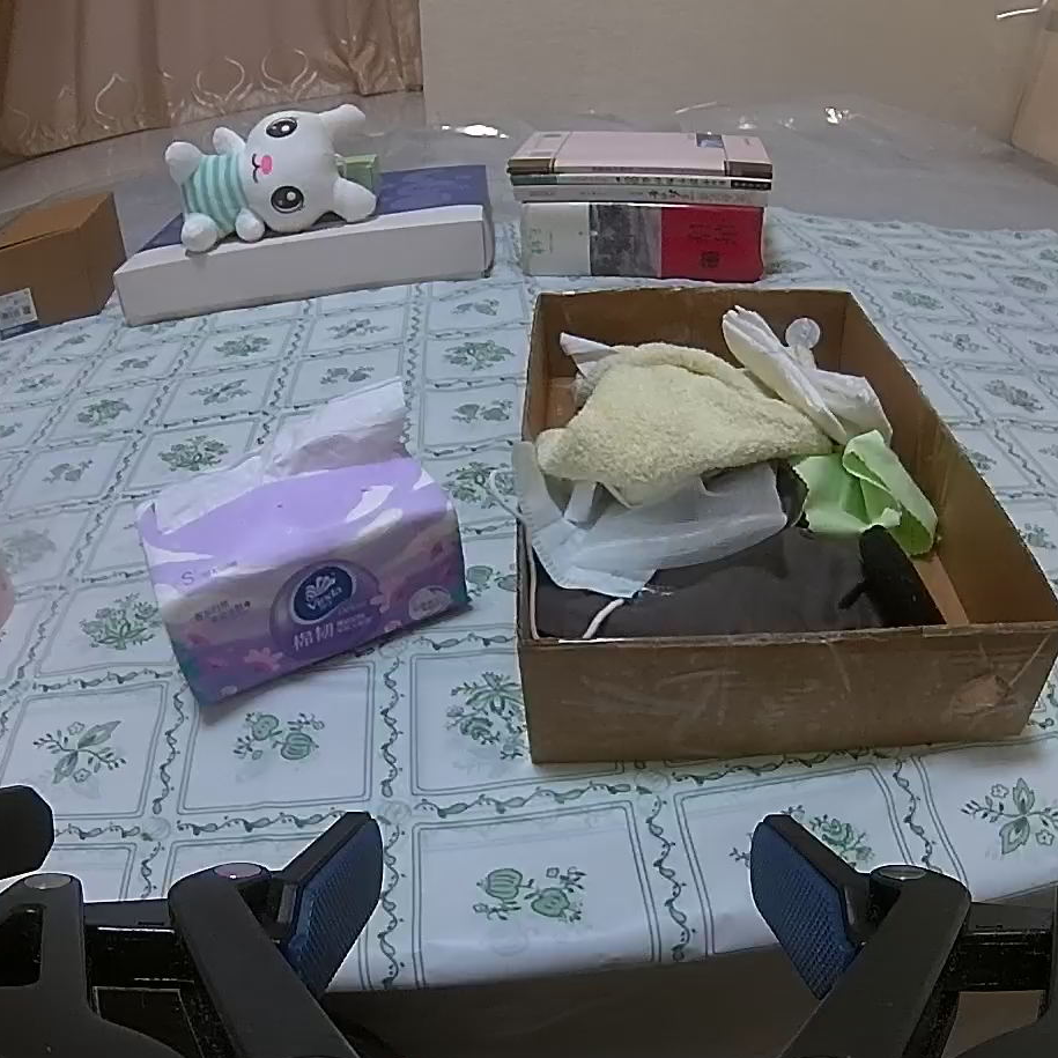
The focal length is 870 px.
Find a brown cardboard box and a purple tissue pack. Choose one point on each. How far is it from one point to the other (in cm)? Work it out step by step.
Brown cardboard box: at (963, 682), depth ≈ 30.3 cm
Purple tissue pack: at (295, 572), depth ≈ 33.8 cm
Offset in the image plane ≈ 26.3 cm
Depth offset = 33.8 - 30.3 = 3.5 cm
Distance = √(offset in the image plane² + depth offset²) = √(26.3² + 3.5²) = 26.5 cm
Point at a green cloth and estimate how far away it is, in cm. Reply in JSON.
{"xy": [860, 489], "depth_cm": 40.3}
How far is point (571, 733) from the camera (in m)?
0.32
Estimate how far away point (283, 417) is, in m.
0.55
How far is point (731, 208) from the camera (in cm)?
67.8
